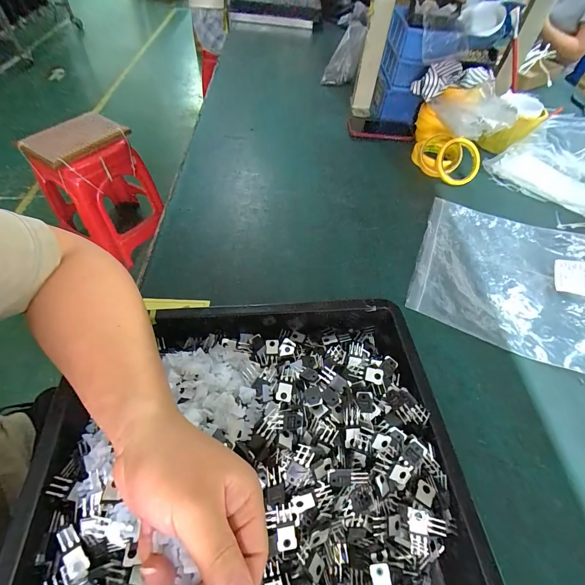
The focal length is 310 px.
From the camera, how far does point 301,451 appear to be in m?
0.272

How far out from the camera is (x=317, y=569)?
25.7 centimetres

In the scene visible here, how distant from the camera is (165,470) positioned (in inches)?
7.37

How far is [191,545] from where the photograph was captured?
174 millimetres

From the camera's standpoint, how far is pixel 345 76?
40.36 inches

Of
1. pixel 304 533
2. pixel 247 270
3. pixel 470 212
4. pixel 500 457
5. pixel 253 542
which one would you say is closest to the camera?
pixel 253 542

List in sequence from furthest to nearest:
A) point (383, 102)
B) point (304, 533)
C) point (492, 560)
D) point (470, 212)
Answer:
point (383, 102)
point (470, 212)
point (492, 560)
point (304, 533)

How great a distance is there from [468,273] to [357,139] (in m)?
0.453

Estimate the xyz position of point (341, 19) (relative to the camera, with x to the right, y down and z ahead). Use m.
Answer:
(0.240, -1.331, 1.528)

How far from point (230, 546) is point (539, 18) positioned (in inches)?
45.73

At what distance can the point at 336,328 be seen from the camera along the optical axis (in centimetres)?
40.3

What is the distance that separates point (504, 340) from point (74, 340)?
20.59 inches

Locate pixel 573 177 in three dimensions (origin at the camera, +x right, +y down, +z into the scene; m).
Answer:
(0.629, -0.256, 0.702)

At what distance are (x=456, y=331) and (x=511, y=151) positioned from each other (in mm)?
551

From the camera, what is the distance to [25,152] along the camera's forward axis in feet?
3.606

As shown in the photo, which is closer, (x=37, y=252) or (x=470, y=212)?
(x=37, y=252)

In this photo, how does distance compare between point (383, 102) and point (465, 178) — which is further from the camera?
point (383, 102)

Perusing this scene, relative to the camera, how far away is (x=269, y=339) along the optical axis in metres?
0.388

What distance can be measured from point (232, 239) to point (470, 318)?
1.299 ft

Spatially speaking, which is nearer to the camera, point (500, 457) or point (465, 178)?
point (500, 457)

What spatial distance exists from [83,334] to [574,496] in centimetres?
52.1

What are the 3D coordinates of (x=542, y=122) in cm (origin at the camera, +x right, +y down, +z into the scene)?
(57.6, -39.1, 72.4)

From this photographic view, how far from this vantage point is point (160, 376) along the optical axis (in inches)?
9.55
